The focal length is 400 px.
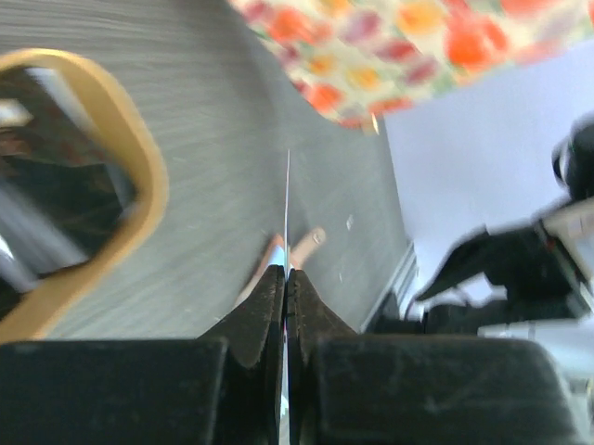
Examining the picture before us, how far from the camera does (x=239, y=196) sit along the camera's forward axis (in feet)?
1.209

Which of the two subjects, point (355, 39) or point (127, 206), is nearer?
point (127, 206)

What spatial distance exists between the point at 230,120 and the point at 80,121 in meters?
0.173

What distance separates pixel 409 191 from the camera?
2.806 ft

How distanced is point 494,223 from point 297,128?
1.721ft

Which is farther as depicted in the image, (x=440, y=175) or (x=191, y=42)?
(x=440, y=175)

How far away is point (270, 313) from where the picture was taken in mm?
94

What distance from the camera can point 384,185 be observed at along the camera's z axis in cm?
76.1

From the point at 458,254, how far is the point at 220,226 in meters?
0.227

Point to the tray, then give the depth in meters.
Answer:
[149, 185], 0.231 meters

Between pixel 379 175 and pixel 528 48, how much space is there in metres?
0.451

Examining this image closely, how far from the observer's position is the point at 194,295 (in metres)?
0.307

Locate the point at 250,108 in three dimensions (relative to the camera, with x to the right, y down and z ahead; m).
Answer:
(-0.046, -0.112, 0.396)

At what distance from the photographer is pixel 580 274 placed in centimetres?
31.4

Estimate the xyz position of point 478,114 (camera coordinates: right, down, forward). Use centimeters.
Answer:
(33.8, -20.1, 75.1)

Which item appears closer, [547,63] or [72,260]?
[72,260]

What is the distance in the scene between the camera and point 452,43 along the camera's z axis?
0.294m

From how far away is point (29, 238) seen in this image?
187 mm
